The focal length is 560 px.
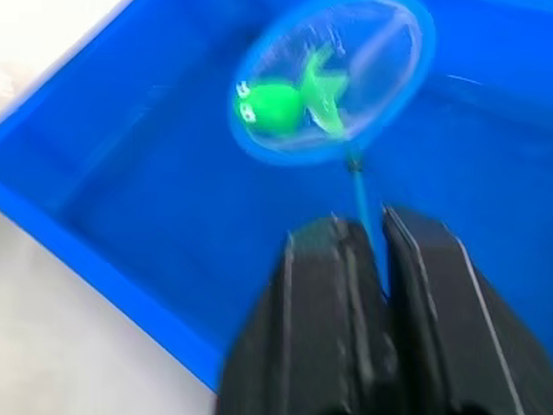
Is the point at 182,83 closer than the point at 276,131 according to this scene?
No

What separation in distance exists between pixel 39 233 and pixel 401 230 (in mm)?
227

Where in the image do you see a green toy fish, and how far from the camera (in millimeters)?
(286, 100), 190 millimeters

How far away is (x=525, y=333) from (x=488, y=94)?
0.733ft

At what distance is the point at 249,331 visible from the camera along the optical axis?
6.6 cm

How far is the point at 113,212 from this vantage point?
1.106 feet

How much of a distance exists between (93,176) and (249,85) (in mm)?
172

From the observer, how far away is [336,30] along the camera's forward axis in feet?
0.635

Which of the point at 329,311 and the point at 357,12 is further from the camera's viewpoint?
the point at 357,12

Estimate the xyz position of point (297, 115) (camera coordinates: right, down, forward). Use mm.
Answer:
(8, -31, 189)

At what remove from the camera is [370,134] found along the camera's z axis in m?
0.173

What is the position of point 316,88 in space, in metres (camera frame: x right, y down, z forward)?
(0.014, -0.041, 0.191)

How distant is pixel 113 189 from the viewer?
345 millimetres

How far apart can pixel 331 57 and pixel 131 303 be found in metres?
0.119

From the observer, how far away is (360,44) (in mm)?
188

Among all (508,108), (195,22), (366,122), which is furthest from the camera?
(195,22)

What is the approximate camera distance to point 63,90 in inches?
12.47

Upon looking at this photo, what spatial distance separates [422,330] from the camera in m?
0.062
